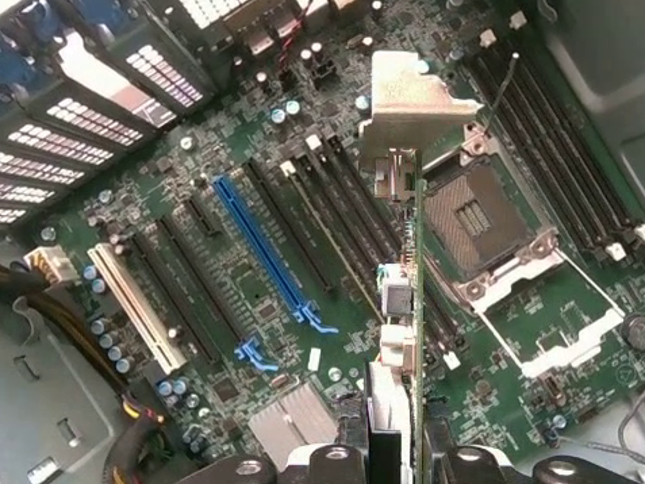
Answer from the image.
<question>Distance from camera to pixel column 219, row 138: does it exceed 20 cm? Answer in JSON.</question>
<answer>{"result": true}</answer>
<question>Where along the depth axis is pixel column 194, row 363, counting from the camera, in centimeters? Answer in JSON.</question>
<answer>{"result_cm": 32.7}</answer>
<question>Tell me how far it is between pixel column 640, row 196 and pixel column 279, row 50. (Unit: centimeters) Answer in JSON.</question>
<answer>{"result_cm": 23.1}</answer>
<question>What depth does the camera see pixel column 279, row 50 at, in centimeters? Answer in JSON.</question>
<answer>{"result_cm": 31.5}</answer>
